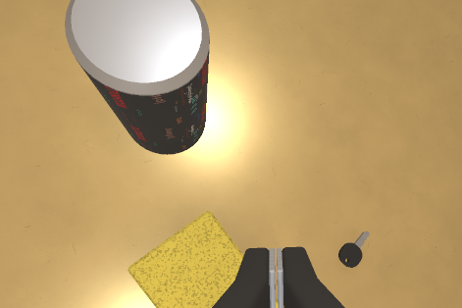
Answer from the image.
**In the camera on the hand, the can at pixel (144,55) is how much up or down from the gripper center line? Reply in plain English.**
Jog 8.3 centimeters up.

**What's the fingertip-to-target distance if the target is the key at pixel (352,251)? Reply in plain English.**
roughly 18.1 centimeters

**Compute the depth of the can at pixel (144,55) in camera coordinates. Reply in plain English.**
I'd say 14.2 centimeters.

